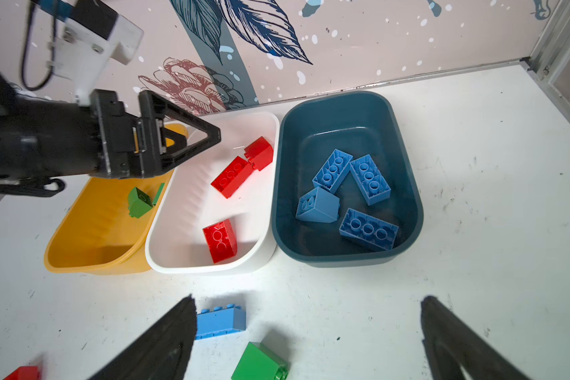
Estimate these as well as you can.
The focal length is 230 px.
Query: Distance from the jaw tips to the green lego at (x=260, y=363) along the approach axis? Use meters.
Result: In the gripper's forward direction, the gap from the tips to the green lego at (x=260, y=363) measures 0.058 meters.
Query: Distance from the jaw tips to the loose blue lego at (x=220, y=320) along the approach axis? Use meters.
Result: In the gripper's forward direction, the gap from the tips to the loose blue lego at (x=220, y=320) measures 0.094 meters.
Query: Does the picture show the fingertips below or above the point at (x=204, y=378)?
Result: The fingertips appear above the point at (x=204, y=378) in the picture.
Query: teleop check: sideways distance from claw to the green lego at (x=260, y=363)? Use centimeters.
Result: To line the gripper up with the green lego at (x=260, y=363), it needs to move 4.6 centimeters left.
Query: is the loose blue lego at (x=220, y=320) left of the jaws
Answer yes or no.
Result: Yes
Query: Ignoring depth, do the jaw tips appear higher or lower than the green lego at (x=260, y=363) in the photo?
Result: The jaw tips are higher in the photo.
